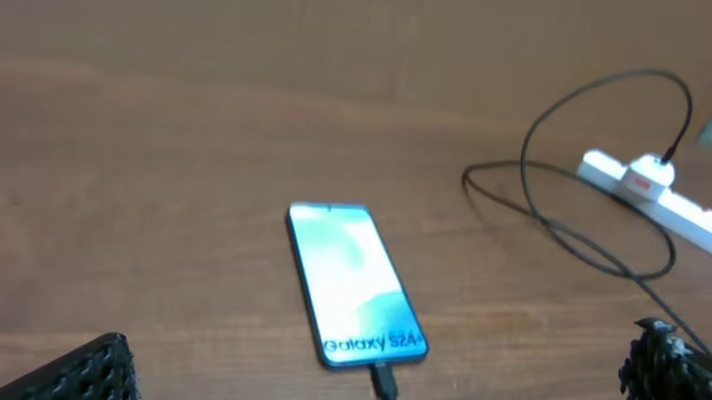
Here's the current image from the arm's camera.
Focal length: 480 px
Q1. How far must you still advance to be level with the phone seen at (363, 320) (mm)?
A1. about 186 millimetres

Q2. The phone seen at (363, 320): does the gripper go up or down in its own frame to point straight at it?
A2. down

